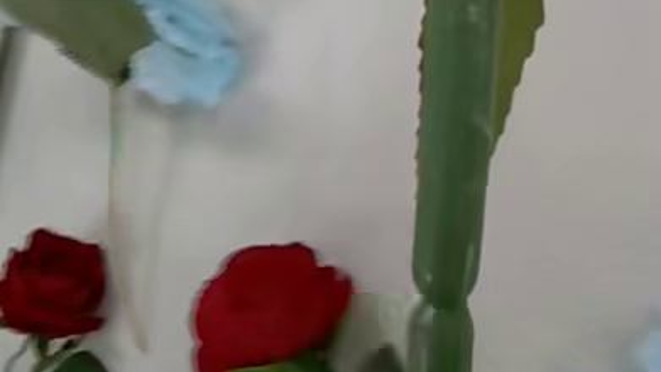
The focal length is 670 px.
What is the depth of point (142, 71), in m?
0.407
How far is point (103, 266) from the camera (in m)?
0.519
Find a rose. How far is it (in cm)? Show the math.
Pixel: (51, 284)
Opposite edges: (48, 337), (57, 236)
Span in the image = sqrt((57 - 48)**2 + (337 - 236)**2) = 101 px
Physical span ~ 7.5 cm
Distance = focal length * physical span / span in the image = 670 * 7.5 / 101 = 49.8 cm
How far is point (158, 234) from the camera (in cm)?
48.4
